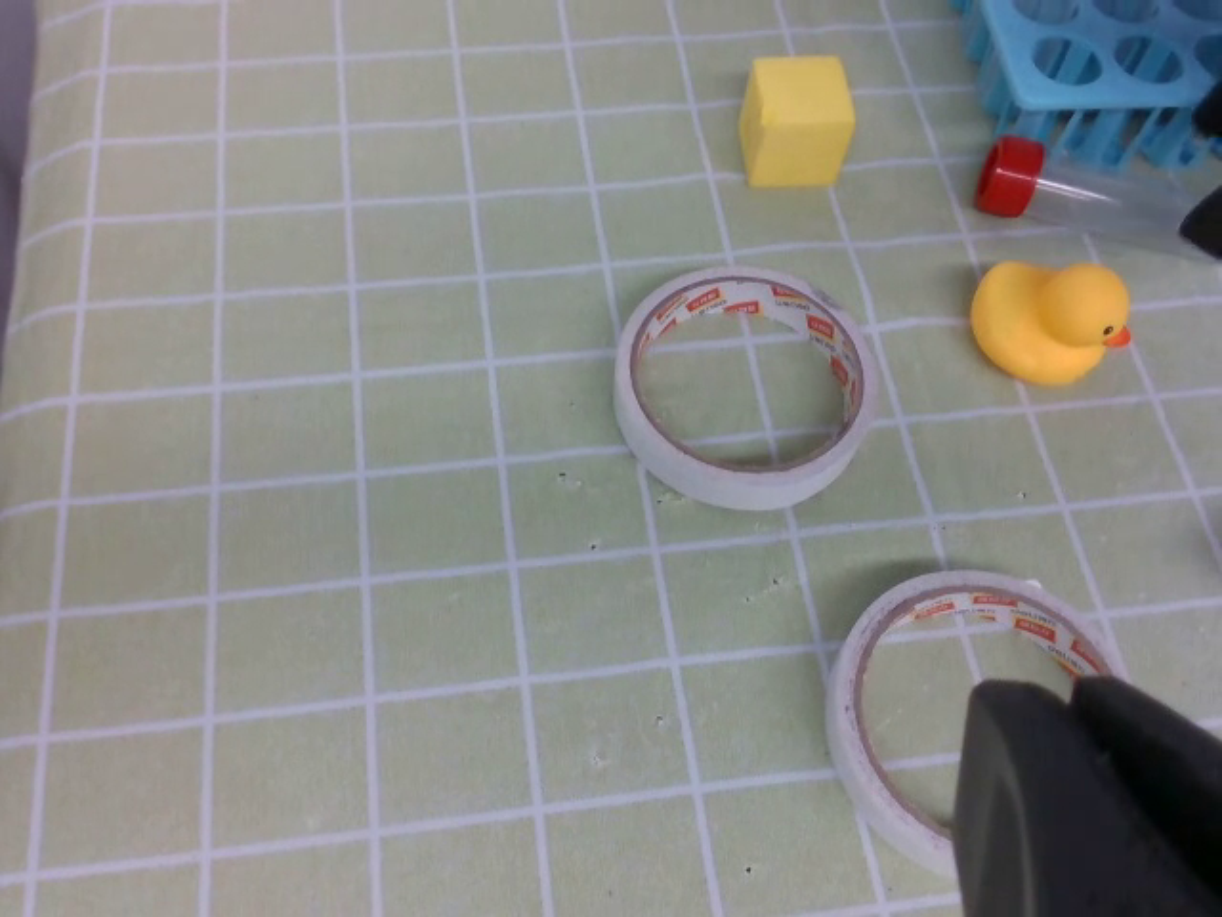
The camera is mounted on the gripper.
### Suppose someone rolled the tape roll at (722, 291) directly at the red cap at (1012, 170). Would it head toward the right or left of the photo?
right

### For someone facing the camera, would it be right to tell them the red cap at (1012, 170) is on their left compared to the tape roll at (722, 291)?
yes

